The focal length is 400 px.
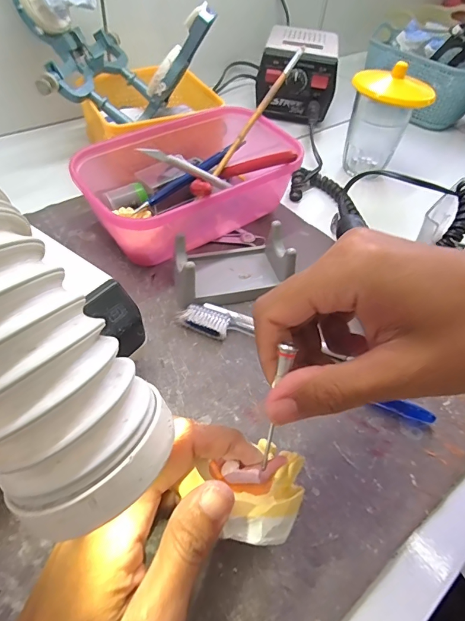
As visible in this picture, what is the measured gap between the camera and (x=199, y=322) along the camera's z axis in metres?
0.30

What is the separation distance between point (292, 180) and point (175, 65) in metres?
0.16

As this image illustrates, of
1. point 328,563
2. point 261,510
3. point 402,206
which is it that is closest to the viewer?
point 261,510

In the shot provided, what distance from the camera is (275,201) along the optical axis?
1.319ft

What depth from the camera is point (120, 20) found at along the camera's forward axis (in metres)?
0.68

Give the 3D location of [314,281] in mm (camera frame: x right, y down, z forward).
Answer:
(33, -12, 161)

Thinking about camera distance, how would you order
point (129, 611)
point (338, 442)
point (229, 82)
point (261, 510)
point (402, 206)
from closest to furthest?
point (129, 611) < point (261, 510) < point (338, 442) < point (402, 206) < point (229, 82)

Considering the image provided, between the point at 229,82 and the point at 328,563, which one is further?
the point at 229,82

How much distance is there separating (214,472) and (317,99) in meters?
0.50

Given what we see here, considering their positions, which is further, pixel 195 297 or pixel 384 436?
pixel 195 297

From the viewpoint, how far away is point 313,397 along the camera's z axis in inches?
6.36

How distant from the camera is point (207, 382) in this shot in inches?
11.06

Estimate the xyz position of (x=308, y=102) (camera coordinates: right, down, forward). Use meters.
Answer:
(0.100, -0.274, 0.529)

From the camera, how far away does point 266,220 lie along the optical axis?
0.41 m

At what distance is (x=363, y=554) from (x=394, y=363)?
0.13 meters

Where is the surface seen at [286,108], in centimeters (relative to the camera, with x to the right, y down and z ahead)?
(7.2, -27.1, 54.0)

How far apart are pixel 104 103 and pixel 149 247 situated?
18.8cm

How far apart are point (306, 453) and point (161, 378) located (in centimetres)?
10.8

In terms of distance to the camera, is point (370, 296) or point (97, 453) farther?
point (370, 296)

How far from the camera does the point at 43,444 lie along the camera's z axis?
4.73 inches

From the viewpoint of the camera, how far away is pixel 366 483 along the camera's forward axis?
24.4 cm

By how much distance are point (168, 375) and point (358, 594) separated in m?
0.17

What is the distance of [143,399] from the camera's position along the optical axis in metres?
0.15
